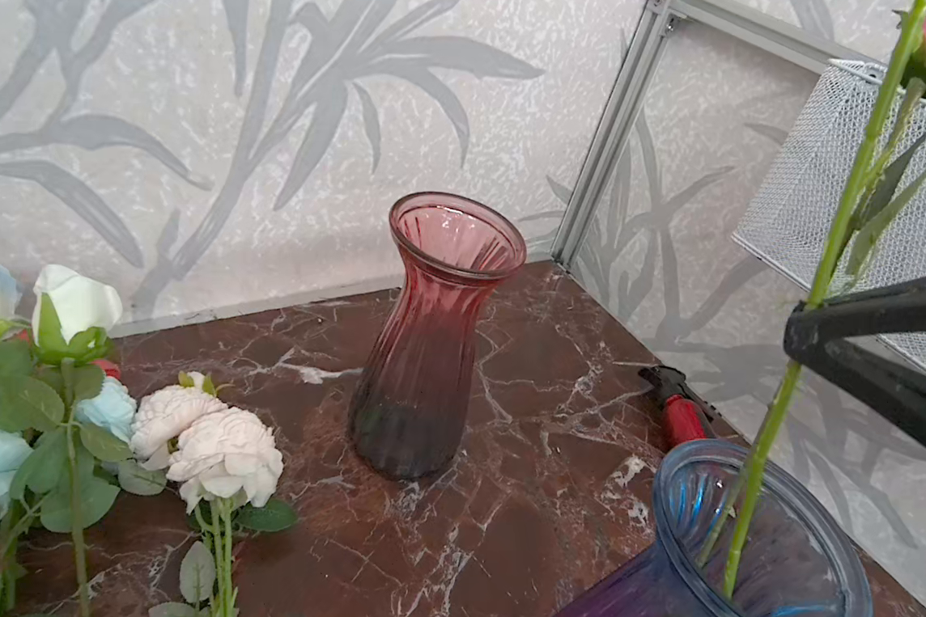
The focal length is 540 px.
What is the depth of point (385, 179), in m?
0.637
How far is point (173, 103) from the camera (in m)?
0.459
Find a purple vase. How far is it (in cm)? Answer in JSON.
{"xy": [797, 611], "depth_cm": 25.1}
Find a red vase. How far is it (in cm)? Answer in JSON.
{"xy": [463, 247], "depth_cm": 42.0}
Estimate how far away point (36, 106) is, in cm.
40.6
